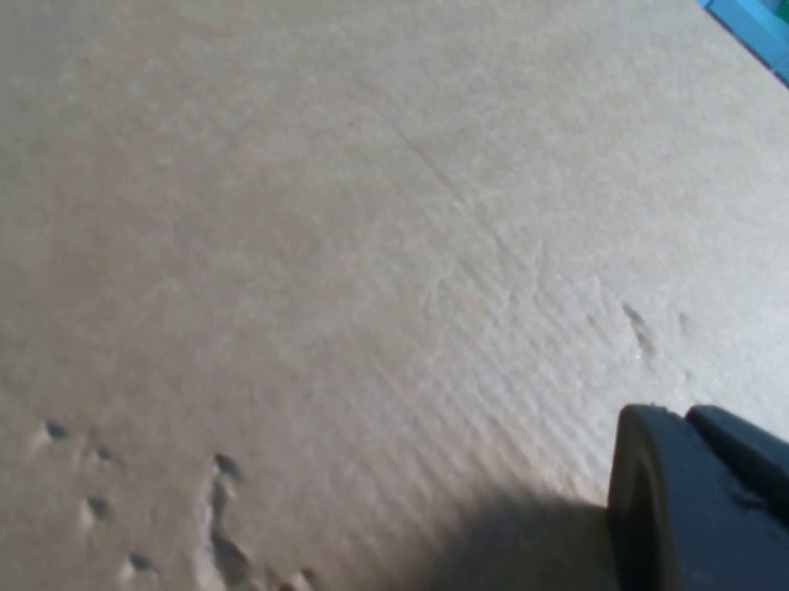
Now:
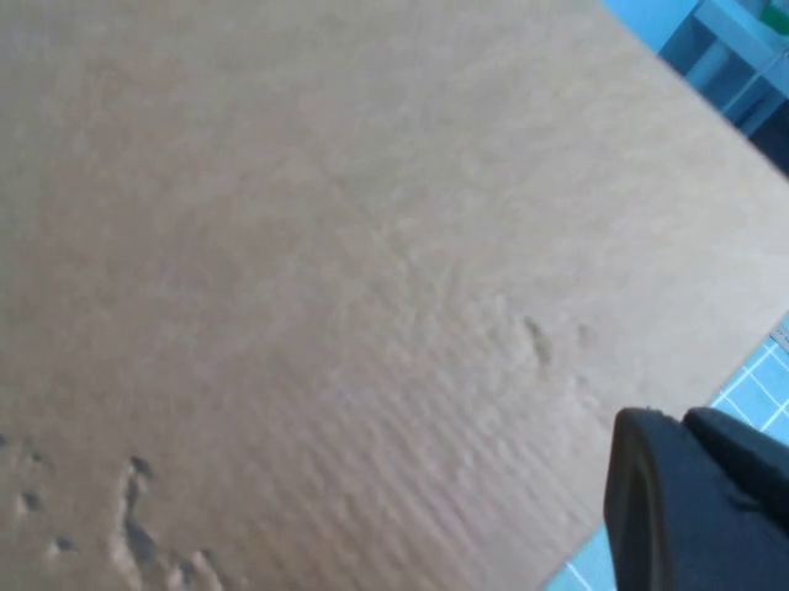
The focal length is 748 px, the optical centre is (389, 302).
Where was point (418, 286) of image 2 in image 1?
[510, 264]
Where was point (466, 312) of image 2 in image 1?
[563, 294]
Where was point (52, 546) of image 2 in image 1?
[126, 564]
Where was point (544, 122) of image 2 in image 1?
[621, 91]
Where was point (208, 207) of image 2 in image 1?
[281, 167]
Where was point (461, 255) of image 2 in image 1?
[551, 231]
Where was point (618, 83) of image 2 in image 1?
[689, 54]
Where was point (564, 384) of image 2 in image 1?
[672, 378]
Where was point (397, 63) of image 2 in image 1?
[466, 20]
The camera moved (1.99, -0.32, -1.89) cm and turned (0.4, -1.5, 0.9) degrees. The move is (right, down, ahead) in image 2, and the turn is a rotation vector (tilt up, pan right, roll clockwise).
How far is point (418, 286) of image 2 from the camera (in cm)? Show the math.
In image 1: (510, 264)
Lens distortion: small
With the camera's turn undone = (510, 264) rotated by (-0.4, 1.5, -0.9) degrees = (530, 267)
Disparity in x = 530 - 418 = 112 px
Pixels from centre = 530 - 389 = 141 px
Depth = (focal length * move right - pixels from centre * move ahead) / disparity = (748 * 1.99 - 141 * (-1.89)) / 112 = (1488.52 - (-266.49)) / 112 = 1755.01 / 112 = 15.7 cm
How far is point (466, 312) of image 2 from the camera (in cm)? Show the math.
In image 1: (563, 294)
Lens distortion: small
With the camera's turn undone = (563, 294) rotated by (-0.4, 1.5, -0.9) degrees = (584, 296)
Disparity in x = 584 - 466 = 118 px
Pixels from centre = 584 - 389 = 195 px
Depth = (focal length * move right - pixels from centre * move ahead) / disparity = (748 * 1.99 - 195 * (-1.89)) / 118 = (1488.52 - (-368.55)) / 118 = 1857.07 / 118 = 15.7 cm
